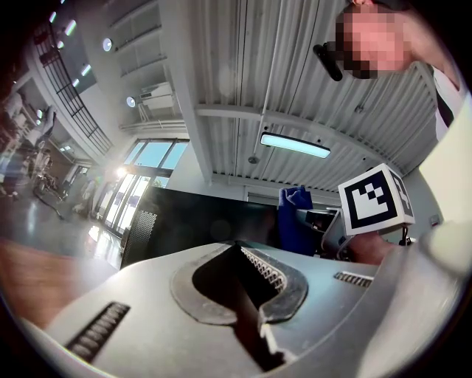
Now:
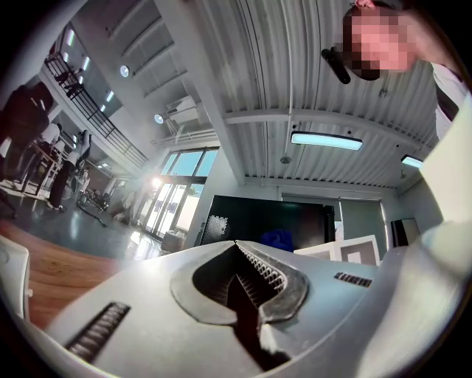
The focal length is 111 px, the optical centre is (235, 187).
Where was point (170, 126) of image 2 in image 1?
[142, 112]
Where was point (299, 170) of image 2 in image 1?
[267, 171]
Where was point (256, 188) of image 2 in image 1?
[223, 186]
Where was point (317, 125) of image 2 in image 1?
[288, 130]
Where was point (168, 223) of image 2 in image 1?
[129, 218]
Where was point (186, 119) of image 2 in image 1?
[159, 106]
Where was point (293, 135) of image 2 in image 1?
[264, 136]
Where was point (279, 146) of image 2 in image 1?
[249, 145]
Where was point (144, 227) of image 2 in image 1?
[104, 221]
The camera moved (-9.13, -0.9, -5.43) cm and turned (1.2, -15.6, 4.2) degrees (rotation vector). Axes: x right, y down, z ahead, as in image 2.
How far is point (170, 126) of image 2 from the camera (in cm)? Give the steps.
In image 1: (142, 112)
Lens distortion: too large to triangulate
Estimated depth: about 510.4 cm
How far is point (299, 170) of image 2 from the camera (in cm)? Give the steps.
In image 1: (267, 171)
Lens distortion: too large to triangulate
Estimated depth: about 256.3 cm
